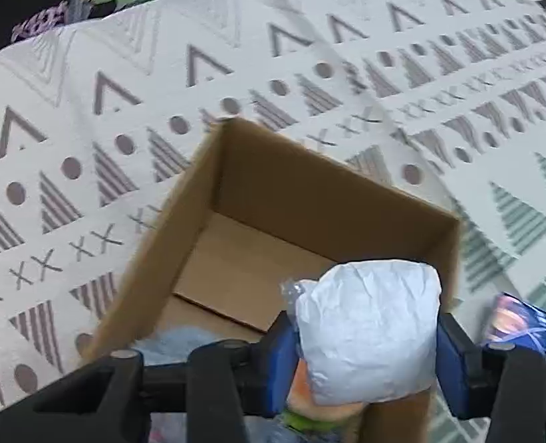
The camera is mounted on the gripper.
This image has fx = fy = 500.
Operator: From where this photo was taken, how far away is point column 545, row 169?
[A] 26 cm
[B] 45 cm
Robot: B
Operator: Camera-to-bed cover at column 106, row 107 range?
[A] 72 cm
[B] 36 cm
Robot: B
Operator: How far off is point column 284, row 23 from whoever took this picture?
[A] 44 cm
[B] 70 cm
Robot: A
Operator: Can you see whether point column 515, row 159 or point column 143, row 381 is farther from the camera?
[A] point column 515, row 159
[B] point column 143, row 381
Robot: A
